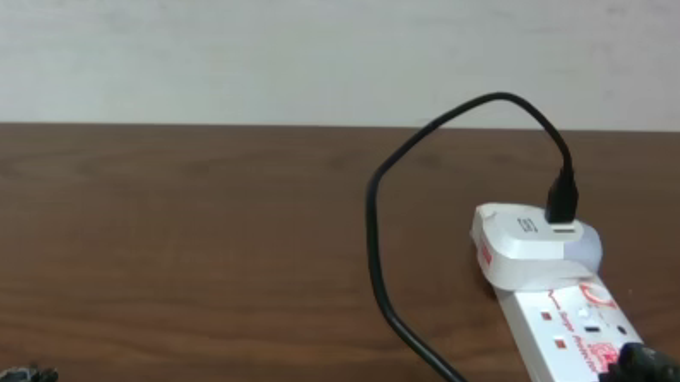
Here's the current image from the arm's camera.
Input: Does the spot at <88, 74> fall at a range of less than 100 cm from the camera?
Output: yep
Input: Give me the depth of the socket located at <567, 353>.
Output: 29.8 cm
Input: Roughly how far is the white plug adapter located at <535, 235> from the pale wall located at <319, 2> in the actual scene?
Output: 33.6 cm
Input: Determine whether the white plug adapter located at <535, 235> is located at a distance greater than 60 cm from the camera.
Output: nope
Input: Give an estimate of the distance between the socket located at <567, 353> and the spot at <244, 105>.
Output: 42.4 cm
Input: Estimate depth: the pale wall located at <319, 2>.
Output: 55.9 cm
Input: If I drew a straight line from the spot at <5, 143> to the spot at <202, 129>, how long would it be?
Output: 20.1 cm
